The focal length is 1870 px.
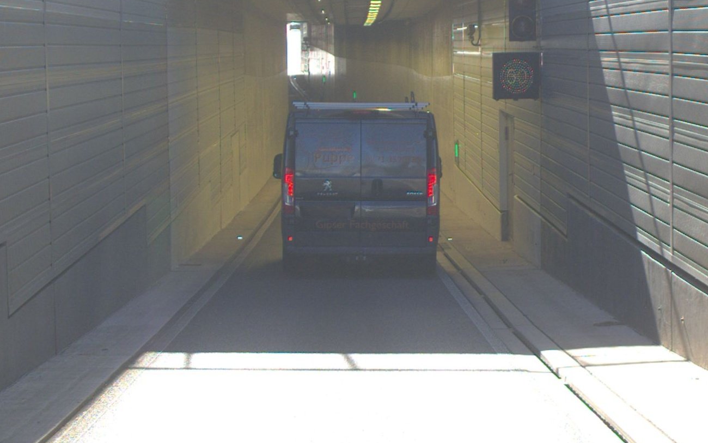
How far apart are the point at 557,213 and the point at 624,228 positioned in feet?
21.7

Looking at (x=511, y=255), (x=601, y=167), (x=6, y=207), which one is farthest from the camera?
(x=511, y=255)

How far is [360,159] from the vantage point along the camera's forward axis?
2307 cm

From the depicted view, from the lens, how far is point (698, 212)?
557 inches

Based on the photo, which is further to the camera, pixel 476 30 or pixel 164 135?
pixel 476 30

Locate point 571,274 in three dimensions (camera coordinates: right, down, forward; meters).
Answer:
(2.69, 0.65, 23.04)

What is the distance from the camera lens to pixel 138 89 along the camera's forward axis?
19.3 meters

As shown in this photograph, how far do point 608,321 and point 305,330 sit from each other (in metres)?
2.81

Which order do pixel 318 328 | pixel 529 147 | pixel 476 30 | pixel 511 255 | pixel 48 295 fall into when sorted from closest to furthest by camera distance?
1. pixel 48 295
2. pixel 318 328
3. pixel 511 255
4. pixel 529 147
5. pixel 476 30

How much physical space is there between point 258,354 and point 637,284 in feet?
13.9

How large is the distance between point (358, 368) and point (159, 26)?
8891mm

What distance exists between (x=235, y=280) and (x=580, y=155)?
4444 millimetres

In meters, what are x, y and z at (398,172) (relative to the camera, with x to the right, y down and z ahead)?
(0.55, -0.60, 23.03)

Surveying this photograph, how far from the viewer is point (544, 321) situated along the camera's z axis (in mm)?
17513

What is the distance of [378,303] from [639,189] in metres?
3.64

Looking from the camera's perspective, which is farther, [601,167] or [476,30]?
[476,30]

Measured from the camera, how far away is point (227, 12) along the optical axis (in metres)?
32.6

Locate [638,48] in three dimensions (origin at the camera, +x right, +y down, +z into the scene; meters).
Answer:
(2.59, -1.56, 17.02)

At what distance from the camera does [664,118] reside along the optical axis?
15.6 m

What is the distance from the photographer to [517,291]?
69.3 ft

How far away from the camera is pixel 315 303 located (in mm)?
19669

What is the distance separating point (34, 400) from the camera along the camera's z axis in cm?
1173
